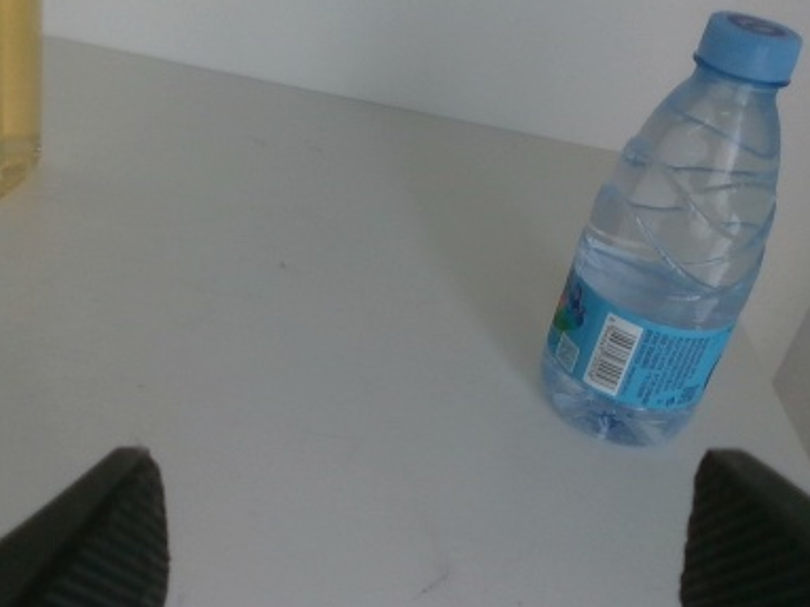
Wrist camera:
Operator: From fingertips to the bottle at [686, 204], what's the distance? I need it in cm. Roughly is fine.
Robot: Around 25 centimetres
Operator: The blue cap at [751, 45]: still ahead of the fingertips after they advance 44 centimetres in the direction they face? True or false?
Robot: False
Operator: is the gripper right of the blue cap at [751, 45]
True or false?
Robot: False
